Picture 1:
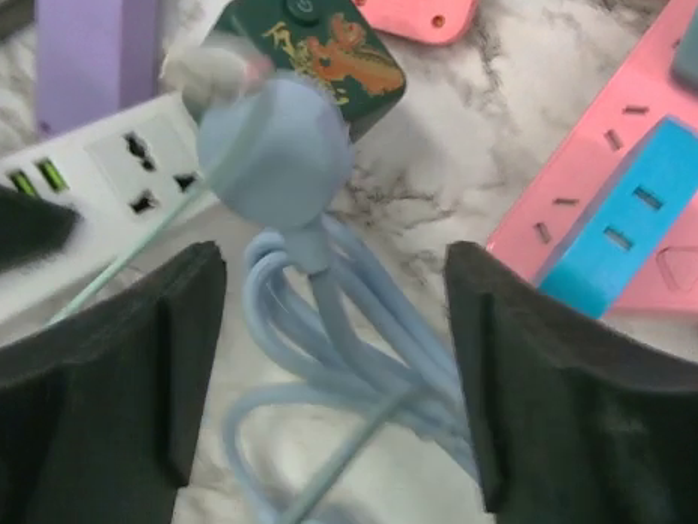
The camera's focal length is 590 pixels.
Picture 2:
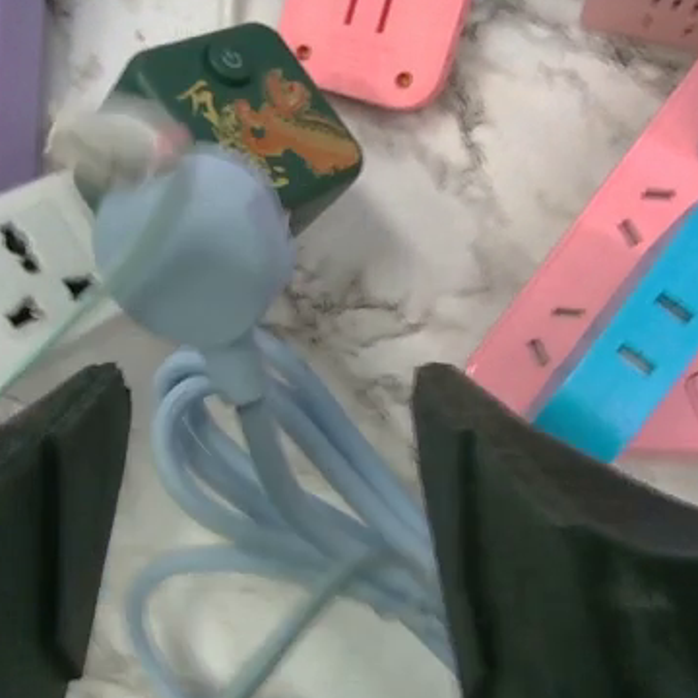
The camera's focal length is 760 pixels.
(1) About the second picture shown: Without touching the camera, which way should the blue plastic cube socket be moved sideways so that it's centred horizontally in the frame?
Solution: Left
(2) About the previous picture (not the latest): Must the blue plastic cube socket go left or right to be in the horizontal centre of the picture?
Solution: Left
